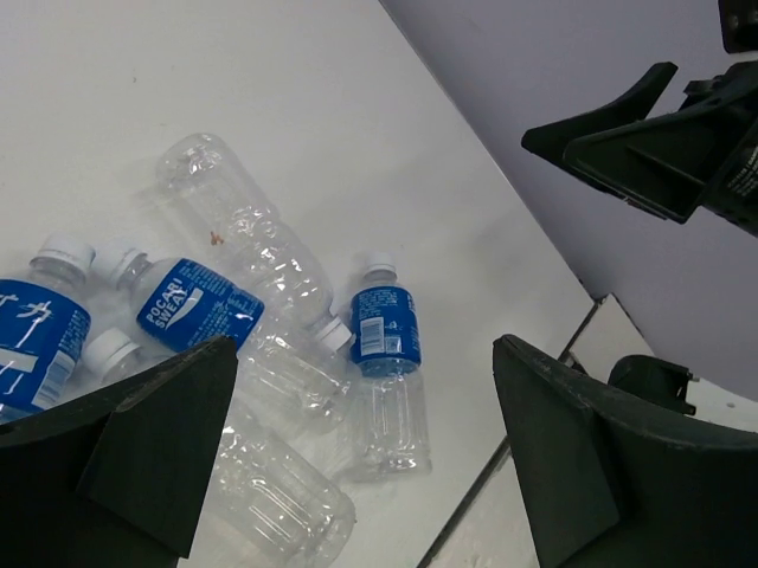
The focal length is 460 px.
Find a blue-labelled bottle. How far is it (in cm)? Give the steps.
Position in the image: (387, 428)
Endpoints: (389, 256), (389, 475)
Size in the image = 475 - 256 = 219 px
Real size: about 22.1 cm
Depth = focal length * real size / size in the image = 460 * 22.1 / 219 = 46.4 cm
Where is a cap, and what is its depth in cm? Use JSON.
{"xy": [64, 247], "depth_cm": 29.9}
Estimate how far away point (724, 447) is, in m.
0.051
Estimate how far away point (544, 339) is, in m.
0.621
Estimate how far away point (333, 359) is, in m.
0.428
